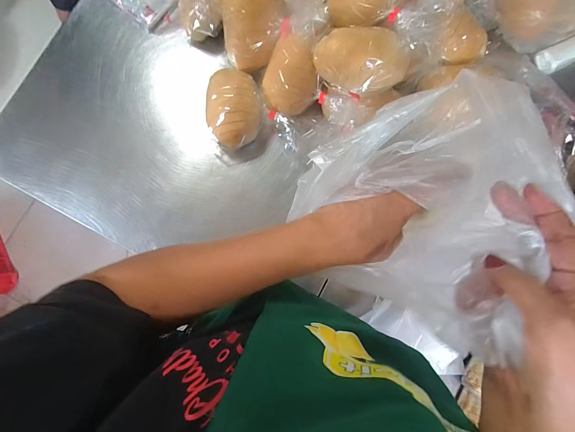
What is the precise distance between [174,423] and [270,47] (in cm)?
48.1

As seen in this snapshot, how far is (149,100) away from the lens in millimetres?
504

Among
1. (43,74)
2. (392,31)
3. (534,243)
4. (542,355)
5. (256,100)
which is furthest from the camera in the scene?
(43,74)

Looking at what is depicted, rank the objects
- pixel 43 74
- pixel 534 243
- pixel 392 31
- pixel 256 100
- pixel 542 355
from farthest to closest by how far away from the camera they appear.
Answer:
pixel 43 74
pixel 256 100
pixel 392 31
pixel 534 243
pixel 542 355

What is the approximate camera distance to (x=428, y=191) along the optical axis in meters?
0.265

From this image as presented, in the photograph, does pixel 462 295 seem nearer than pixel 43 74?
Yes

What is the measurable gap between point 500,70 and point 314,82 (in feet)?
1.100

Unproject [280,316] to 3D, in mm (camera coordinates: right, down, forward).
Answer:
(-6, 88, 258)

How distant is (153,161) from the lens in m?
0.498

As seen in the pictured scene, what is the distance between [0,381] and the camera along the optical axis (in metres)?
0.124

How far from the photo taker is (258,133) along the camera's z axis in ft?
1.614

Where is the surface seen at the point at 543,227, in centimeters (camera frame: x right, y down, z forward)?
(18.6, 0.9, 21.4)

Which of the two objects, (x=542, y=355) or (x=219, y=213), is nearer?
(x=542, y=355)

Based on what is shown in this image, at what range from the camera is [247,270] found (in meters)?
0.261

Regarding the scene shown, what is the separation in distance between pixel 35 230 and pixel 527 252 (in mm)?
1535

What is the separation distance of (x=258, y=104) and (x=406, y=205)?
0.995 ft

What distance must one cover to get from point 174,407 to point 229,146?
1.233 ft

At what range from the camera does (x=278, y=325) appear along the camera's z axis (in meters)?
0.243

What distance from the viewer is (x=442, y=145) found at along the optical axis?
0.275 metres

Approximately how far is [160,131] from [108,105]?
102 millimetres

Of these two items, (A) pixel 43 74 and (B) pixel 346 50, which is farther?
(A) pixel 43 74

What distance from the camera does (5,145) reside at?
48.4 cm

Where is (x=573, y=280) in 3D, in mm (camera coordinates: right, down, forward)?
(191, 43, 198)
